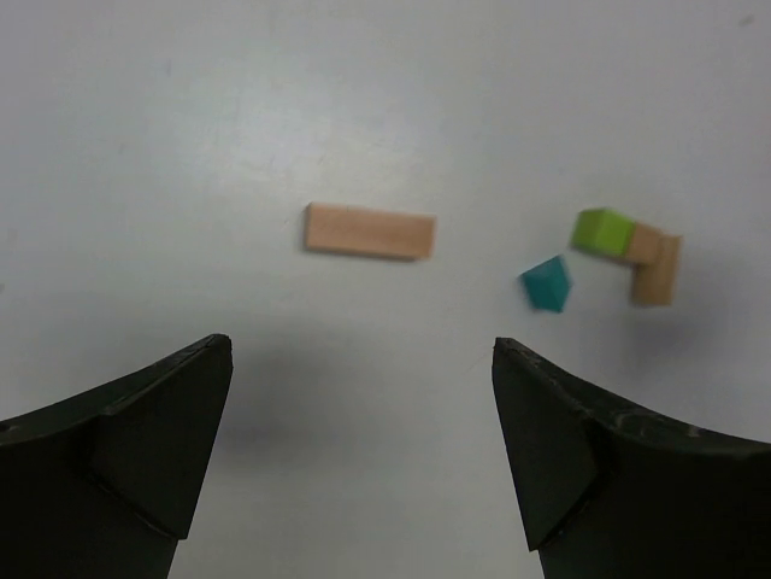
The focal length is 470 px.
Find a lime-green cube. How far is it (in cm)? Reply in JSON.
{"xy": [604, 229], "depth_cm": 31.7}
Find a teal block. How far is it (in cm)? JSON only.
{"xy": [547, 282], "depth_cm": 31.9}
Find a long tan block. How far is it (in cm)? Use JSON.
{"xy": [335, 228], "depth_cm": 27.7}
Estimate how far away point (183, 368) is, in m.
0.116
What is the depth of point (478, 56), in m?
0.311
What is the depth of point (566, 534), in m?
0.090
